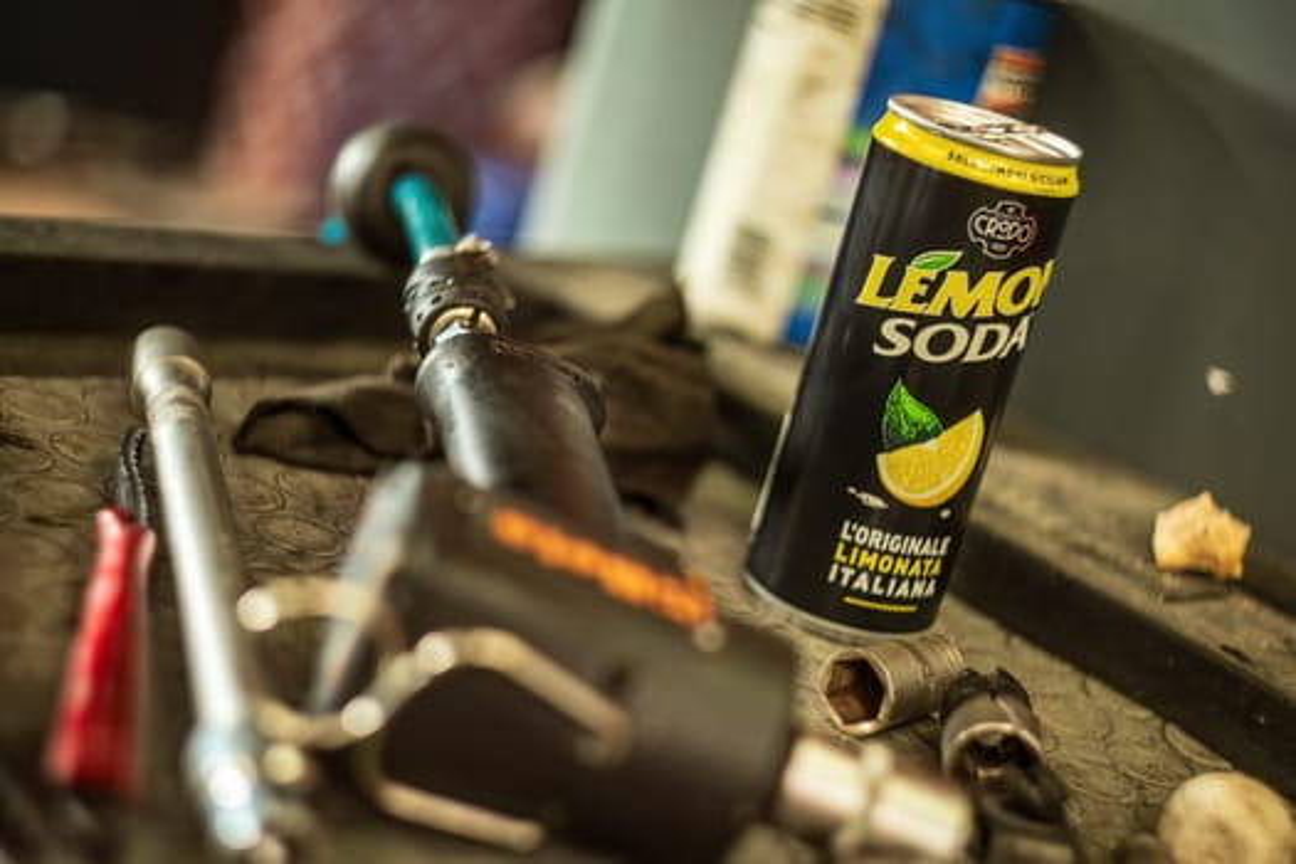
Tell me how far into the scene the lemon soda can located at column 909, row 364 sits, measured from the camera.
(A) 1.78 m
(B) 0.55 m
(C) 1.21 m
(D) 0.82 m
D
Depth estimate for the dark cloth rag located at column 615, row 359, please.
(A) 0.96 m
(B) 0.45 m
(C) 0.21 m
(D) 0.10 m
A
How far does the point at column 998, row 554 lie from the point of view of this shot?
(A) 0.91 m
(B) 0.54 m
A
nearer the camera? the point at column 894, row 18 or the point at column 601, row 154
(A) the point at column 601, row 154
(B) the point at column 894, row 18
B
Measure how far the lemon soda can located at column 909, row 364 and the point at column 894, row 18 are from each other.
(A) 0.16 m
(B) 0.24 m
B
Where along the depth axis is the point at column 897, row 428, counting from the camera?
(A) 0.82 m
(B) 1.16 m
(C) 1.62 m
A
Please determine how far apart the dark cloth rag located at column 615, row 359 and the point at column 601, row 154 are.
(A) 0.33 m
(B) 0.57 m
A
